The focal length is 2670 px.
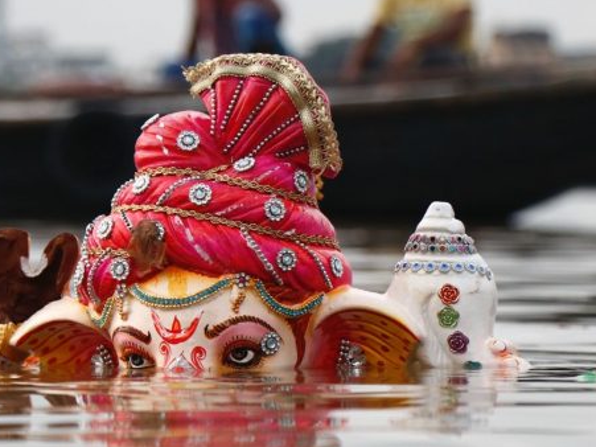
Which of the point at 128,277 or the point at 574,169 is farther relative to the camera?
the point at 574,169

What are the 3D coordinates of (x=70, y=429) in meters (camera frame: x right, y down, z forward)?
(-0.43, 0.39, 5.06)

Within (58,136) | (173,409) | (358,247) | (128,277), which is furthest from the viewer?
(58,136)

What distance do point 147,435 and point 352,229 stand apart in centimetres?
1480

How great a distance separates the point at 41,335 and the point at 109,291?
0.94 feet

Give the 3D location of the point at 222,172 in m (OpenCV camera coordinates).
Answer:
(-0.18, -0.12, 6.40)

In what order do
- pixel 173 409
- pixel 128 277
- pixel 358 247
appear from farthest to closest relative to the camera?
1. pixel 358 247
2. pixel 128 277
3. pixel 173 409

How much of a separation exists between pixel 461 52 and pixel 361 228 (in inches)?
82.5

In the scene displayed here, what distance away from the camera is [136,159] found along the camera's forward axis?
6646 millimetres

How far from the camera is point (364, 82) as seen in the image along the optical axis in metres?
22.0

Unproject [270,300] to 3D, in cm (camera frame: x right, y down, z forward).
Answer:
(-7, 18, 631)

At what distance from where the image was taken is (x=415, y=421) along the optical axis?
5232mm

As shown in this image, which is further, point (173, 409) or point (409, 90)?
point (409, 90)

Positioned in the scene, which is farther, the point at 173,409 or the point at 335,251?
the point at 335,251

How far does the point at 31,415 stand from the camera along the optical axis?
211 inches

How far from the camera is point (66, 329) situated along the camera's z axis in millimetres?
6611

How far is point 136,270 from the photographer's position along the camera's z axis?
6.34m

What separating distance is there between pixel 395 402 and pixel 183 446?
981 millimetres

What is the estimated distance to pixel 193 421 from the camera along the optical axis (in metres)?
5.14

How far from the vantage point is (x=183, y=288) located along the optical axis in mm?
6275

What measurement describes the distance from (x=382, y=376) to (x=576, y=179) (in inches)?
658

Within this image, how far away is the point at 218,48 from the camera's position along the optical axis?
20.5 meters

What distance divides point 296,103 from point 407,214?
1612cm
